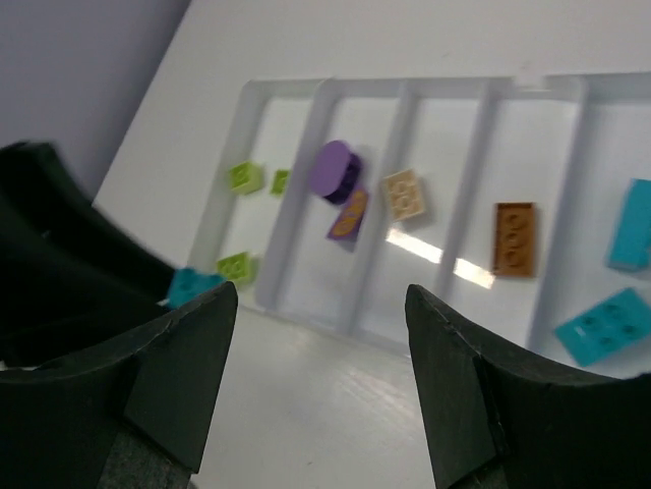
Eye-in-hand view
<question>Which way is the small teal brick located at (617, 321) from the fingertips, left or right, and how far? No need to be exact. Answer in a sentence.</question>
<answer>The left/right displacement of the small teal brick located at (617, 321) relative to the tool tip is 20 centimeters to the right.</answer>
<question>How far must you still advance to be level with the small teal brick located at (617, 321)? No need to be exact. Answer in a sentence.</question>
<answer>The forward distance from the fingertips along the gripper's axis to the small teal brick located at (617, 321) is 5 centimeters.</answer>
